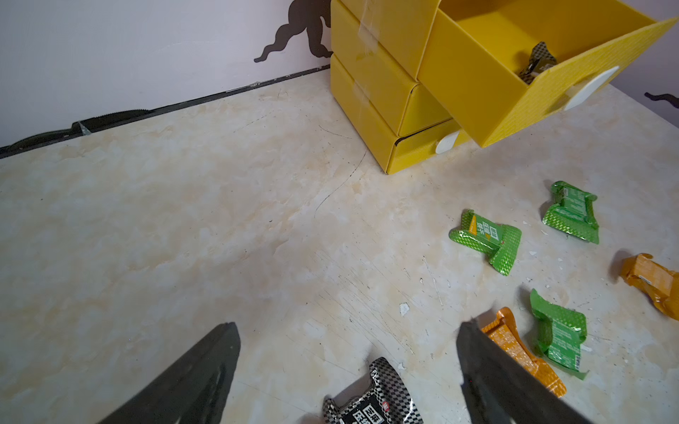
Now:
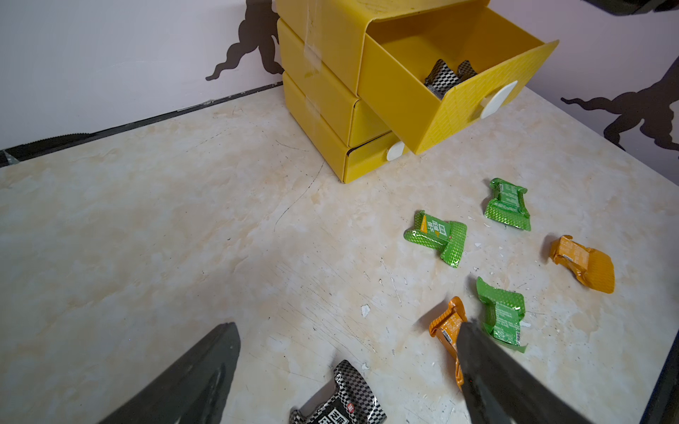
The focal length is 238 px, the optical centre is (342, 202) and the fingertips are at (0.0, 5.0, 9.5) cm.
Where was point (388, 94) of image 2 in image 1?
[457, 78]
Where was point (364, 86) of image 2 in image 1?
[426, 69]
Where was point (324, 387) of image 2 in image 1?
[359, 381]
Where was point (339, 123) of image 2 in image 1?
[390, 110]
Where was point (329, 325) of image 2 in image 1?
[366, 319]
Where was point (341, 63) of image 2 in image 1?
[400, 44]
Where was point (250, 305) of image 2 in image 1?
[289, 289]
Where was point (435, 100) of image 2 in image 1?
[521, 85]
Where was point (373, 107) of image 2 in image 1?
[435, 93]
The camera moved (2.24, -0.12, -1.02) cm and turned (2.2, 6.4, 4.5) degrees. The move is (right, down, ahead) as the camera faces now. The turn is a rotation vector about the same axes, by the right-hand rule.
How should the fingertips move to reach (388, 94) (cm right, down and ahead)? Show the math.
Match in image 1: (457, 78)
Lens distortion: small
Corrected for the turn = (457, 78) rotated by (-2.2, -6.4, -4.5) degrees = (415, 87)
Parallax in x = 415 - 388 = 27 px
Pixels from centre = 415 - 342 = 73 px
Depth = (focal length * move right - pixels from centre * move ahead) / parallax = (238 * 2.24 - 73 * (-1.02)) / 27 = (533.12 - (-74.46)) / 27 = 607.58 / 27 = 22.5 cm
Right of the camera ~ 4.4 cm
Down from the camera ~ -9.6 cm
From the fingertips = (right, down, depth) - fingertips = (4.4, -9.6, 22.5) - (0.0, 5.0, 9.5) = (4.4, -14.6, 13.0) cm
Would the fingertips close on that exact spot? no
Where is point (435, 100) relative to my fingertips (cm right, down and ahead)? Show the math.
Match in image 1: (521, 85)
Lens distortion: small
Corrected for the turn = (521, 85) rotated by (-2.2, -6.4, -4.5) degrees = (472, 92)
Parallax in x = 472 - 435 = 37 px
Pixels from centre = 472 - 342 = 130 px
Depth = (focal length * move right - pixels from centre * move ahead) / parallax = (238 * 2.24 - 130 * (-1.02)) / 37 = (533.12 - (-132.6)) / 37 = 665.72 / 37 = 18.0 cm
Right of the camera ~ 7.1 cm
Down from the camera ~ -7.2 cm
From the fingertips = (right, down, depth) - fingertips = (7.1, -7.2, 18.0) - (0.0, 5.0, 9.5) = (7.1, -12.2, 8.5) cm
Would the fingertips close on that exact spot? no
